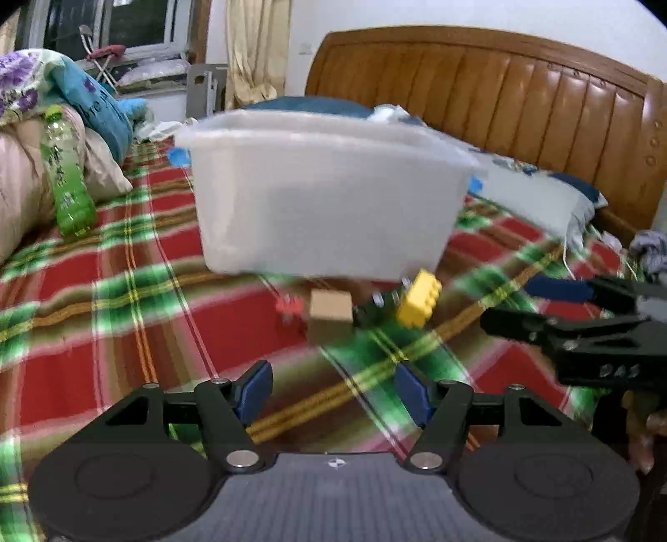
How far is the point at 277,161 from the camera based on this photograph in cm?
21.8

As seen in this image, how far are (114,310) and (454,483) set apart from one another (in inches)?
10.85

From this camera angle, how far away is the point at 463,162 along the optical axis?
22.0 cm

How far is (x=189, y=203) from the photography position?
0.424m

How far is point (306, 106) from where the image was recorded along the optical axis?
1056 millimetres

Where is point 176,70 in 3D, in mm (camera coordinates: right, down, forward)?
(-1065, -1529, 1474)

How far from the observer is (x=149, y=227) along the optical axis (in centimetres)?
34.9

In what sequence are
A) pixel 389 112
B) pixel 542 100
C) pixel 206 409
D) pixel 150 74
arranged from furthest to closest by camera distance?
pixel 150 74 → pixel 389 112 → pixel 542 100 → pixel 206 409

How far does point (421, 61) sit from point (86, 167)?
1166mm

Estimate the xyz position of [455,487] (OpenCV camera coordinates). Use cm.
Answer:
(2.4, 3.7, 4.9)

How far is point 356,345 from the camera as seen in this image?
22.7 cm

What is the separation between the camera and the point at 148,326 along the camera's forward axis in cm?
21.4

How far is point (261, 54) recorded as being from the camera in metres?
1.564

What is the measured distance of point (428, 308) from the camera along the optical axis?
23.4 centimetres

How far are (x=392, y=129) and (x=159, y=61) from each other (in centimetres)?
224.9

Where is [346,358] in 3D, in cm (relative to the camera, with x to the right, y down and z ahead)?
(0.9, 4.3, 21.6)

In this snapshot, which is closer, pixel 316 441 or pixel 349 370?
pixel 316 441

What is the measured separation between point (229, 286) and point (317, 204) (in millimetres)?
106

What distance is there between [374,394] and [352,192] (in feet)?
0.510

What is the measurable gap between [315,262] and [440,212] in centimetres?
12.3

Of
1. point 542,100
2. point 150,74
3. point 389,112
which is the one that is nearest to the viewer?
point 542,100

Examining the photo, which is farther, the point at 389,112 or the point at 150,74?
the point at 150,74

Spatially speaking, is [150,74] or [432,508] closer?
[432,508]
